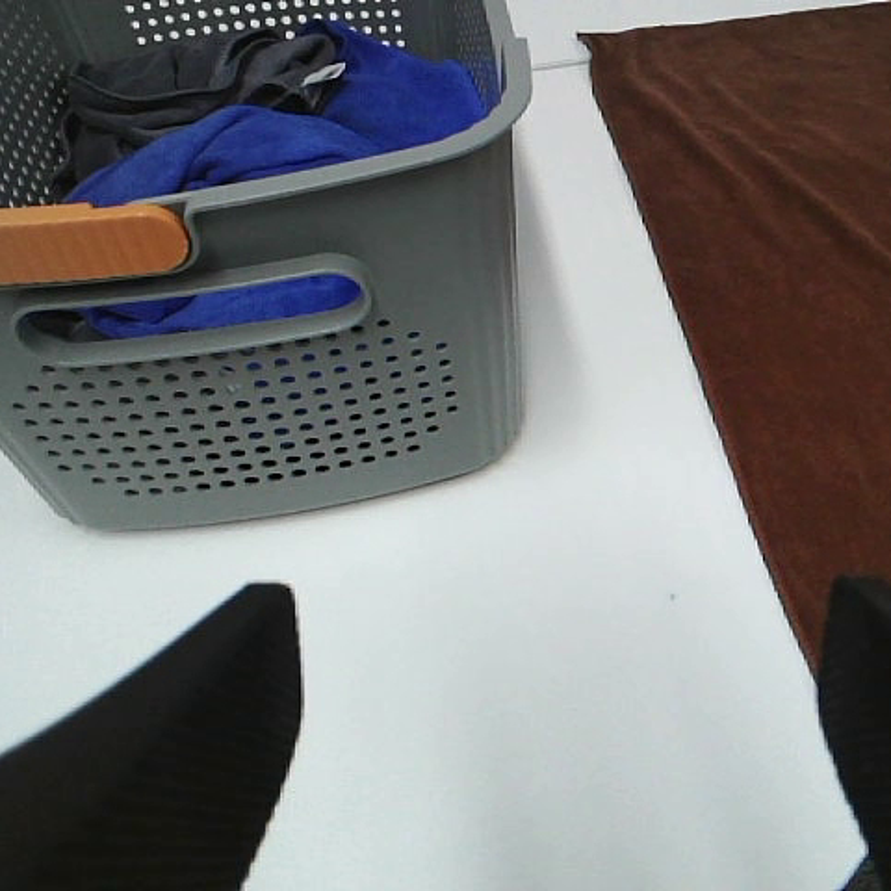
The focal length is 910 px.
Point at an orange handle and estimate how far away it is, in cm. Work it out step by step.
Pixel: (56, 242)
Edge pixels: (76, 204), (79, 278)
Size in pixels = sqrt((79 - 76)^2 + (278 - 204)^2) = 74 px
True size ≈ 2.4 cm
Depth = focal length * true size / size in pixels = 910 * 2.4 / 74 = 29.5 cm
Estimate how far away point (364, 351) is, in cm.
36.1
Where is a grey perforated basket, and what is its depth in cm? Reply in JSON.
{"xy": [383, 394], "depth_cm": 38.5}
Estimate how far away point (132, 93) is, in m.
0.54
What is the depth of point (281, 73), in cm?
56.7
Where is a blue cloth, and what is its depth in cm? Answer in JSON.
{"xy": [400, 101], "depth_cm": 55.6}
